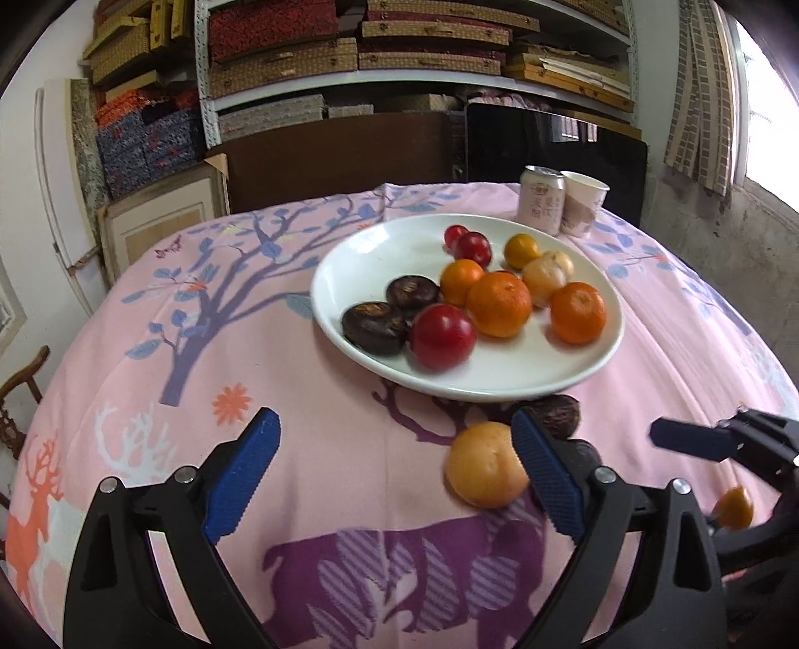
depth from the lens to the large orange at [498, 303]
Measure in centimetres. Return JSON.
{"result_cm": 19.4}

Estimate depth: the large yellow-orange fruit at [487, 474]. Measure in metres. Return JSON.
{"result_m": 0.124}

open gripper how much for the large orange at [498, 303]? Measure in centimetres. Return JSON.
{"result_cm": 4.4}

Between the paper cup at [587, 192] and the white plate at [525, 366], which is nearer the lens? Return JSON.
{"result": "white plate"}

